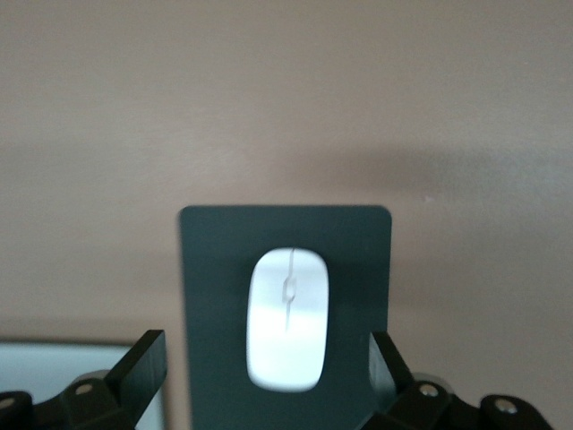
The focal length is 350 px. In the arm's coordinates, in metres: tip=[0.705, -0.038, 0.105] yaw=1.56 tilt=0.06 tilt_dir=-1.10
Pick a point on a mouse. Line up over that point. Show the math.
Mouse: pixel (288, 319)
Going straight down, the gripper lands at: (281, 288)
Error right in the picture ≈ 0.005 m
Error up in the picture ≈ -0.024 m
Picture right, in the arm's axes = (cos(yaw), sin(yaw)) = (cos(1.56), sin(1.56)) = (0.011, 1.000)
Picture up, in the arm's axes = (-sin(yaw), cos(yaw)) = (-1.000, 0.011)
Move = error right × picture right + error up × picture up = 0.005 × (0.011, 1.000) + (-0.024) × (-1.000, 0.011) = (0.024, 0.005) m
Target = tip + move = (0.705, -0.038) + (0.024, 0.005) = (0.729, -0.033) m
Distance to move = √(0.024² + 0.005²) = 0.025 m
Lined up before the move (within 0.02 m)? 0.025 ≥ 0.02, so no
